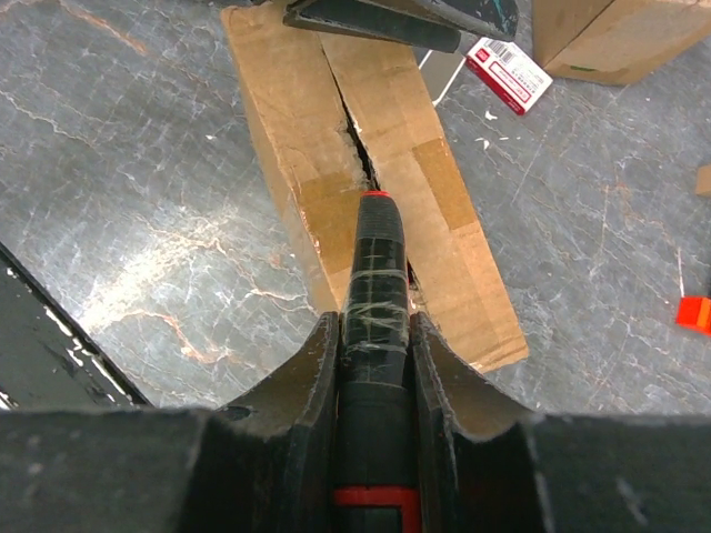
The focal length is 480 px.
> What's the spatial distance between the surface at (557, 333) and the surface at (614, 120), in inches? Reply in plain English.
The surface at (557, 333) and the surface at (614, 120) are 7.8 inches apart.
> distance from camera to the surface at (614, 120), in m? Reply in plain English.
From where the picture was taken, the surface at (614, 120) is about 0.415 metres away.
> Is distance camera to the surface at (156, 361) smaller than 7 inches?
no
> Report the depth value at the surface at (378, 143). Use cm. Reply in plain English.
The surface at (378, 143) appears at a camera distance of 21.8 centimetres.
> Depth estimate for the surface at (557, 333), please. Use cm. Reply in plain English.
The surface at (557, 333) is at a depth of 39.5 centimetres.
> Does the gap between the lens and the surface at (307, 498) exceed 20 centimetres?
no
